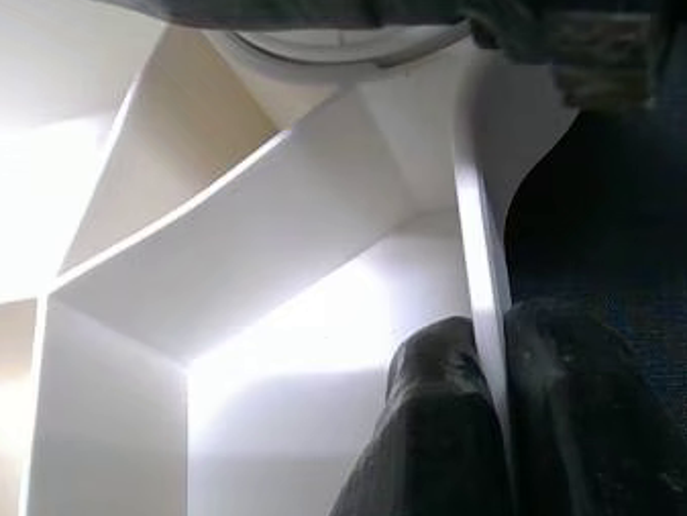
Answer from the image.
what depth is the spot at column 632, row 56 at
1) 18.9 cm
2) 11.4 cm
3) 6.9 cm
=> 3
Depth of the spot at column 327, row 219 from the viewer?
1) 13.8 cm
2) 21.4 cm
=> 1
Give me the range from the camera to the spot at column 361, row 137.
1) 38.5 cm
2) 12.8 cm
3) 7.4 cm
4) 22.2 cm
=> 2
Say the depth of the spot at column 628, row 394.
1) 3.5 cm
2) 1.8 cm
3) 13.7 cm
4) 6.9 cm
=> 4
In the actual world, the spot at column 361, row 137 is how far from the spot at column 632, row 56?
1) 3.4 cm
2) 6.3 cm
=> 2
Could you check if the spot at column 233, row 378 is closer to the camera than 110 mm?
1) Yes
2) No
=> 2
